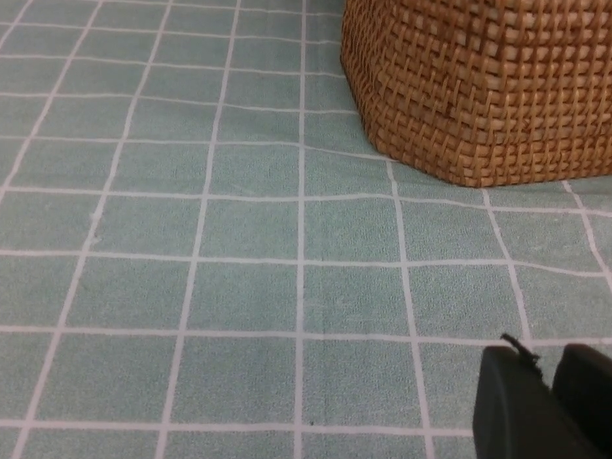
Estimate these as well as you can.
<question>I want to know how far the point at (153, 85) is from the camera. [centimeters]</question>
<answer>I'd estimate 36.6 centimeters.</answer>
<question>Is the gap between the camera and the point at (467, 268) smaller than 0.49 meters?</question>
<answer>yes</answer>
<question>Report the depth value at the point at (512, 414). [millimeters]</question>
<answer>It's roughly 90 millimeters from the lens.</answer>
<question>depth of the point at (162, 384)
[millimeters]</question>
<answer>The camera is 225 millimeters from the point at (162, 384).</answer>
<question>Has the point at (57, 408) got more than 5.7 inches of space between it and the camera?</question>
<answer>yes</answer>
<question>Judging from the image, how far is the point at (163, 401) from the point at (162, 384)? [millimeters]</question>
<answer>~7 millimeters</answer>
